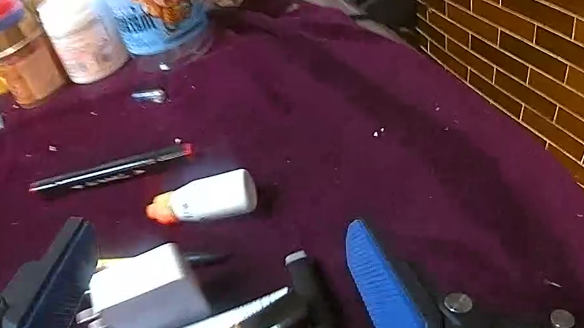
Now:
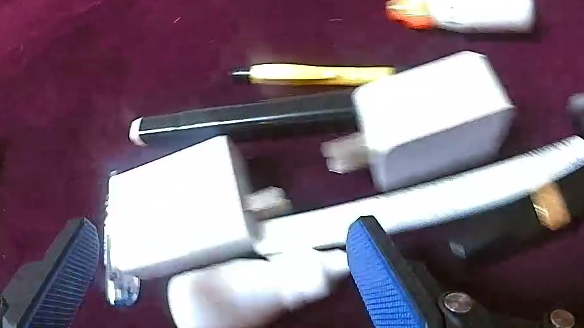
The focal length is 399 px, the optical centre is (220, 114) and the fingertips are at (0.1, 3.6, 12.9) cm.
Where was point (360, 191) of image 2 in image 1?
out of view
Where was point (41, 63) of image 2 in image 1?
out of view
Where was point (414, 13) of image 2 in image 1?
[162, 212]
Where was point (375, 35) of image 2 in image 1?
[141, 232]
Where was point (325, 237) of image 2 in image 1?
out of view
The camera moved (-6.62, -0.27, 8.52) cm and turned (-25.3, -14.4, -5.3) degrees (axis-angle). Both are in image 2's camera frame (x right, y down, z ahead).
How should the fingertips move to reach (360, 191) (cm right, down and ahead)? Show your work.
In image 1: out of view, so can't triangulate
Depth ≈ 15.5 cm
Right of the camera ≈ 5.8 cm
Down from the camera ≈ 3.2 cm
Offset = (right, down, depth) − fingertips = (5.8, 3.2, 15.5) − (0.1, 3.6, 12.9) = (5.7, -0.4, 2.6) cm
Is that point where the fingertips would close? no
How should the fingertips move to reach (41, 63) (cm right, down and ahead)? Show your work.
In image 1: out of view, so can't triangulate
Depth ≈ 30.1 cm
Right of the camera ≈ -14.7 cm
Down from the camera ≈ -4.2 cm
Offset = (right, down, depth) − fingertips = (-14.7, -4.2, 30.1) − (0.1, 3.6, 12.9) = (-14.8, -7.8, 17.2) cm
Is that point where the fingertips would close? no
